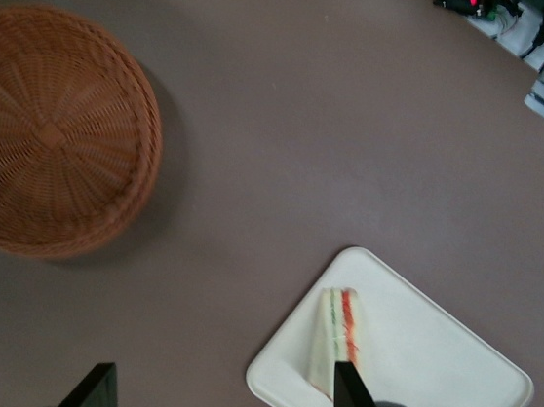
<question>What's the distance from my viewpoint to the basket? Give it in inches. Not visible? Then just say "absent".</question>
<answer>19.1 inches</answer>
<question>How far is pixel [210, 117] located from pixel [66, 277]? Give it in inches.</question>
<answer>11.6 inches</answer>
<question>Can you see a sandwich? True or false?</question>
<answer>True</answer>
